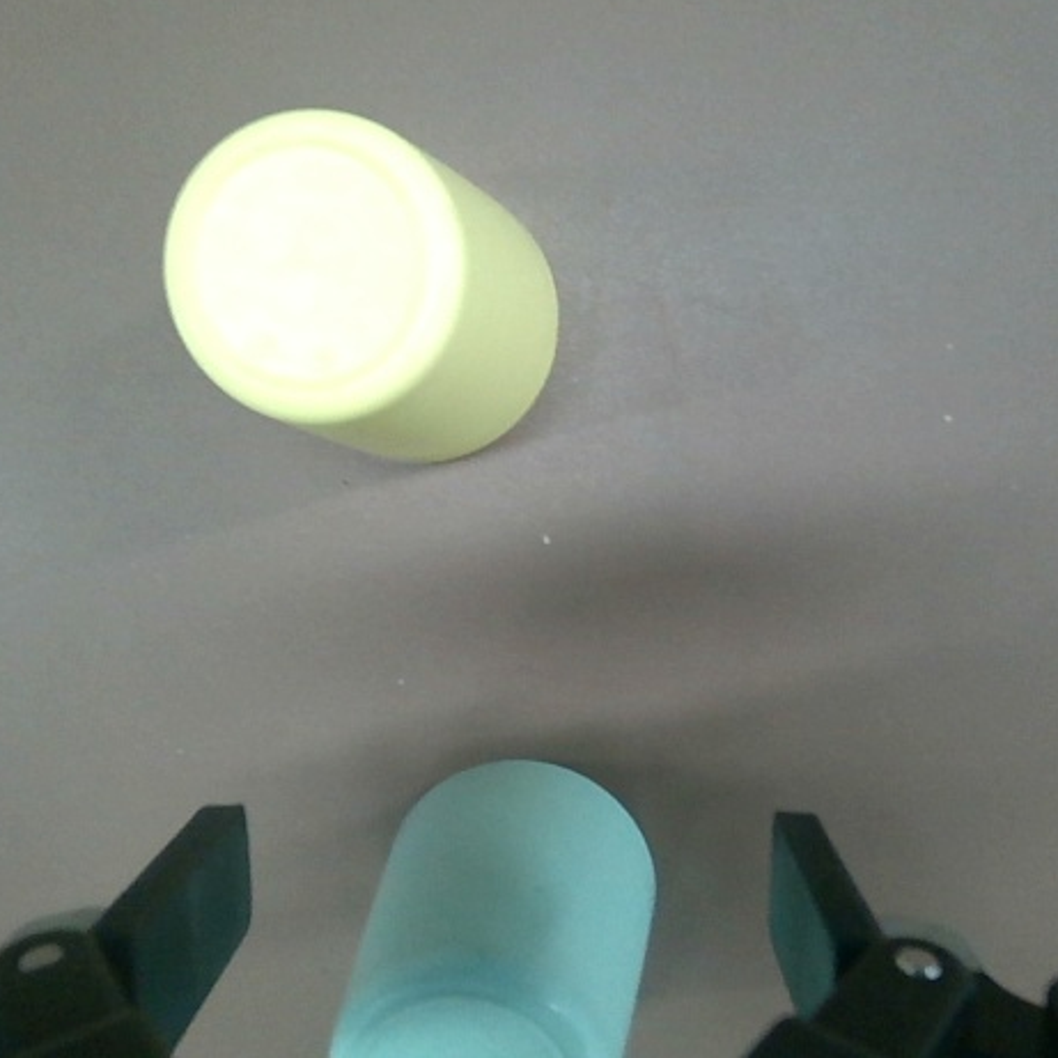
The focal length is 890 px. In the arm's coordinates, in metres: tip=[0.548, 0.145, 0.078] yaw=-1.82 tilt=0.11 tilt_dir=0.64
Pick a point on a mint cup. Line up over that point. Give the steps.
Mint cup: at (515, 909)
Spot straight below the gripper: (560, 710)
Offset right in the image: about -0.005 m
Offset up in the image: about -0.025 m
Image right, in the arm's axes = (cos(yaw), sin(yaw)) = (cos(-1.82), sin(-1.82)) = (-0.247, -0.969)
Image up, in the arm's axes = (-sin(yaw), cos(yaw)) = (0.969, -0.247)
Move = offset right * image right + offset up * image up = -0.005 * (-0.247, -0.969) + (-0.025) * (0.969, -0.247) = (-0.023, 0.011) m
Target = tip + move = (0.548, 0.145) + (-0.023, 0.011) = (0.525, 0.156) m
Length of the move = sqrt((-0.023)^2 + 0.011^2) = 0.025 m
Lined up already (within 0.02 m)? 0.025 >= 0.02, so no
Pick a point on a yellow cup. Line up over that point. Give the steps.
Yellow cup: at (354, 278)
Spot straight below the gripper: (560, 710)
Offset right in the image: about -0.028 m
Offset up in the image: about 0.101 m
Image right, in the arm's axes = (cos(yaw), sin(yaw)) = (cos(-1.82), sin(-1.82)) = (-0.247, -0.969)
Image up, in the arm's axes = (-sin(yaw), cos(yaw)) = (0.969, -0.247)
Move = offset right * image right + offset up * image up = -0.028 * (-0.247, -0.969) + 0.101 * (0.969, -0.247) = (0.105, 0.002) m
Target = tip + move = (0.548, 0.145) + (0.105, 0.002) = (0.653, 0.147) m
Length of the move = sqrt(0.105^2 + 0.002^2) = 0.105 m
Lined up already (within 0.02 m)? 0.105 >= 0.02, so no
